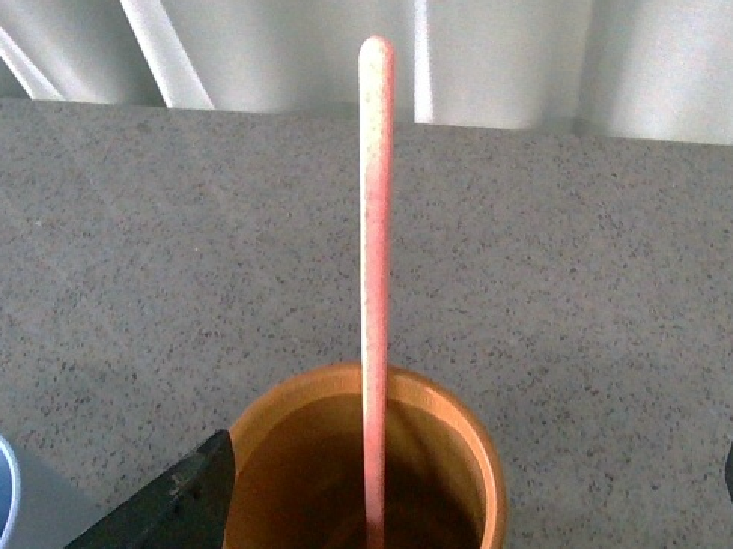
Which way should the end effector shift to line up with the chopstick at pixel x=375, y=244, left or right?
left
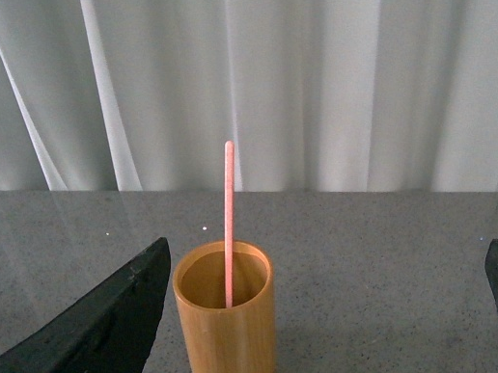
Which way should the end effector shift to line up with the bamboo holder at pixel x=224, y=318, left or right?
left
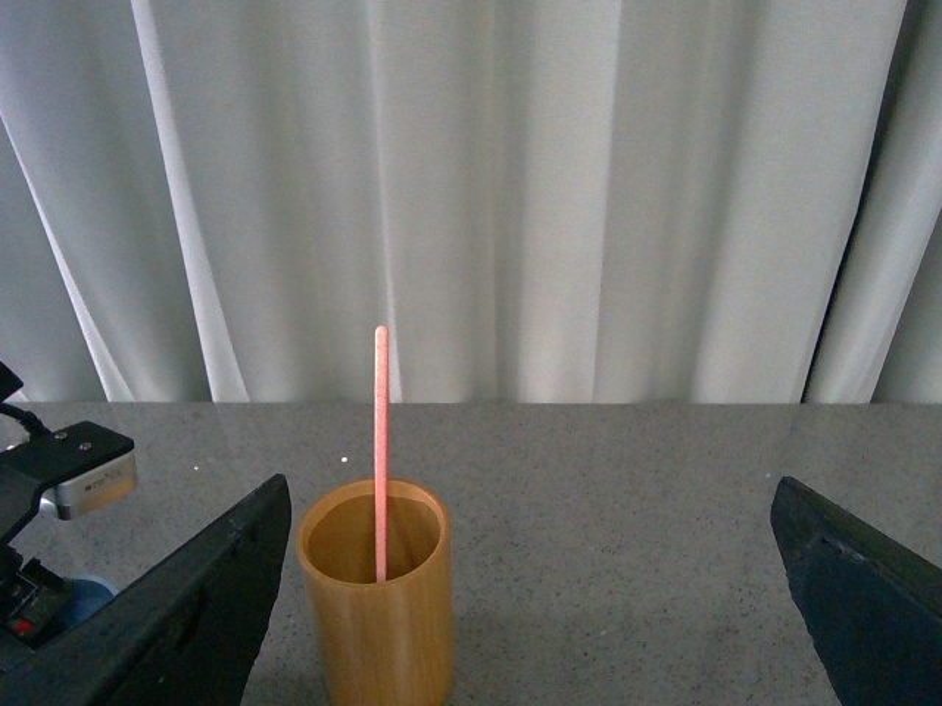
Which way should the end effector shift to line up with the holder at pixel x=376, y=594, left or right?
left
